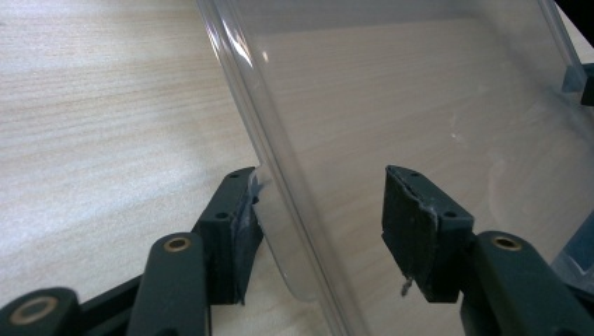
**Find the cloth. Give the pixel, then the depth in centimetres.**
Not found

**Calculate the distance from the point at 231,164 to the point at 108,118. Answer in centimetres. A rough figure will do.**
Roughly 4 cm

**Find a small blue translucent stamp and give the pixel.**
Small blue translucent stamp not found

**At which pixel can you see the lid, and how far away, in centimetres?**
420,90, 19 cm

**Ranking the point at 264,44 and the point at 415,256 by distance from the camera, which comes out farther?**
The point at 264,44

